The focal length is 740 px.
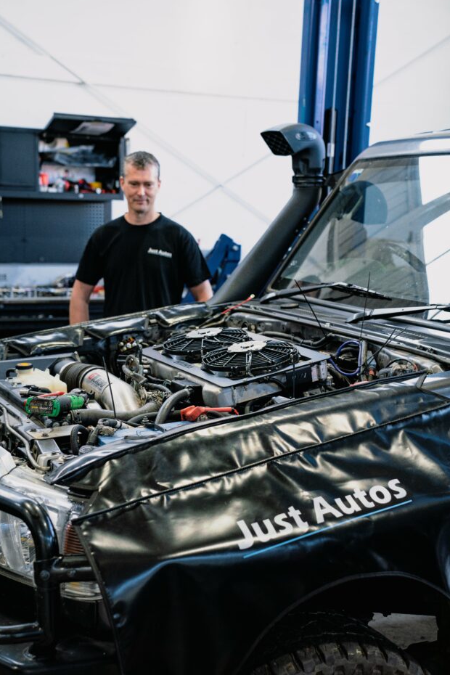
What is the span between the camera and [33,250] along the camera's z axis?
7787 millimetres

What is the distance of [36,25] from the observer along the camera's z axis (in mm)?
8192

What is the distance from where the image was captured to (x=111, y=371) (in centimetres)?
316

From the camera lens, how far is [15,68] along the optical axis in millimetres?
8159

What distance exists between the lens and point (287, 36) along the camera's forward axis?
31.8 feet

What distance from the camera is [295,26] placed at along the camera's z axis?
9.73 meters

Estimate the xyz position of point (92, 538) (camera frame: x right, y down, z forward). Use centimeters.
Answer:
(-26, 39, 145)

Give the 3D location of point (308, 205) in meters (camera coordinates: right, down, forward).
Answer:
(0.45, -0.71, 4.01)

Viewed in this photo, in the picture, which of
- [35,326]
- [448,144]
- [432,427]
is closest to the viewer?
[432,427]

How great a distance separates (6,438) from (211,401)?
638 millimetres

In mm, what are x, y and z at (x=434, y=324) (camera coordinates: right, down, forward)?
(719, -43, 2560)

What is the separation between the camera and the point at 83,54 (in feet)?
27.8

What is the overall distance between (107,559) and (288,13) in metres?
9.46

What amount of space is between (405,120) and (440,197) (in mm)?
8247

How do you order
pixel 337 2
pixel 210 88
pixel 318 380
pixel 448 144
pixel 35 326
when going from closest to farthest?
1. pixel 318 380
2. pixel 448 144
3. pixel 337 2
4. pixel 35 326
5. pixel 210 88

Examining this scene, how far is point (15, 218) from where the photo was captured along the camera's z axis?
765 centimetres

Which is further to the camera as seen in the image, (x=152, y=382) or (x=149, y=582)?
(x=152, y=382)

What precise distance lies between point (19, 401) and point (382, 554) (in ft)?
4.32

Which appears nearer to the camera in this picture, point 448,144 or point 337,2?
point 448,144

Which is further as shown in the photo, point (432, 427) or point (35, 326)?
point (35, 326)

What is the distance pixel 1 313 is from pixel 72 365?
441 cm

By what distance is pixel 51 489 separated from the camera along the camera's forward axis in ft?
5.79

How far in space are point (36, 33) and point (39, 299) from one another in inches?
127
